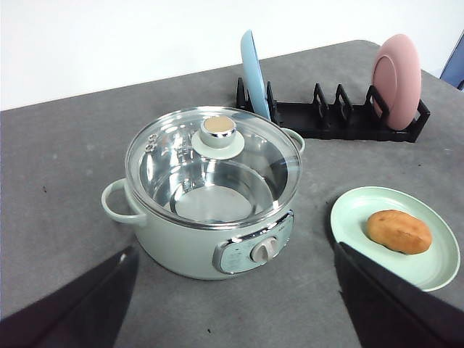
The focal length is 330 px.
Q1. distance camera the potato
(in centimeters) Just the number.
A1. 51.9

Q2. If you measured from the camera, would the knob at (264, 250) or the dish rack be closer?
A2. knob

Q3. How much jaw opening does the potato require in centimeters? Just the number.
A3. 6.2

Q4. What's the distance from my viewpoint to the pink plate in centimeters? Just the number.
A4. 64.8

